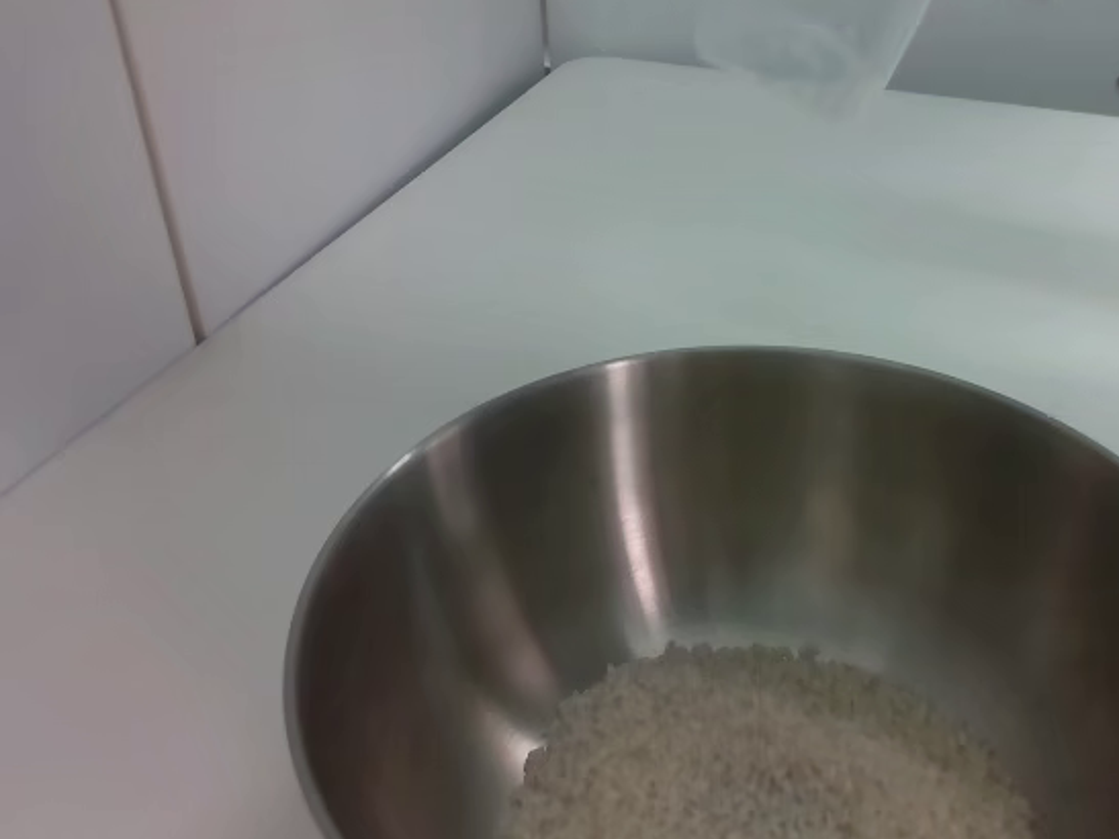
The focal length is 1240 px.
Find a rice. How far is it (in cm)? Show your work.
Pixel: (768, 764)
Edge pixels: (530, 763), (993, 763)
Apparent size = 993 - 530 = 463 px
Real size ≈ 13.1 cm
Depth = focal length · real size / apparent size = 1240 · 13.1 / 463 = 35.1 cm
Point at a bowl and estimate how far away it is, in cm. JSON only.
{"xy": [676, 488], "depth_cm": 39.7}
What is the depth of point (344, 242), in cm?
62.9
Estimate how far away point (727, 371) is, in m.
0.396
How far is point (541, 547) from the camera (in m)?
0.377
